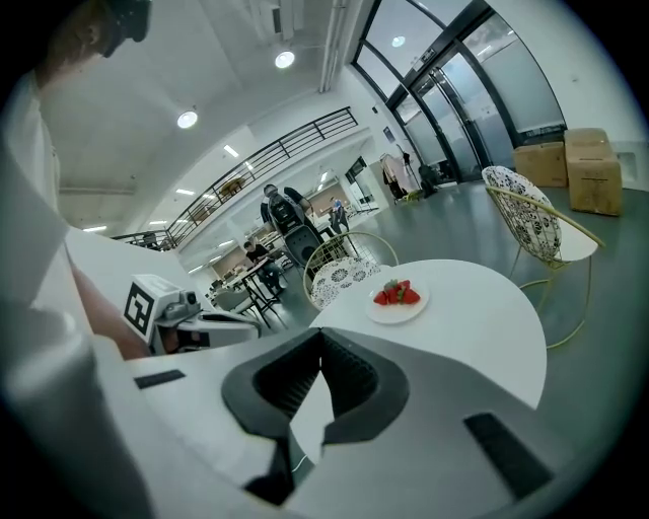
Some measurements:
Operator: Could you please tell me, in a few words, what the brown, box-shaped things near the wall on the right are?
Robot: Cardboard boxes
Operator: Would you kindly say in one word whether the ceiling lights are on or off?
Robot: On
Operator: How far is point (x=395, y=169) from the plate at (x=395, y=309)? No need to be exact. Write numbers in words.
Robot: fifteen feet
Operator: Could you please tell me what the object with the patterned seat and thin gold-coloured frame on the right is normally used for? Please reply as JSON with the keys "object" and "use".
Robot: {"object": "chair", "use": "sitting"}
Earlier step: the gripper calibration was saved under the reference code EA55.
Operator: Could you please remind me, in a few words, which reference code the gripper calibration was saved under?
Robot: Reference code EA55
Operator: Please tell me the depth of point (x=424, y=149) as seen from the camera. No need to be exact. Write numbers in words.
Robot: ten feet
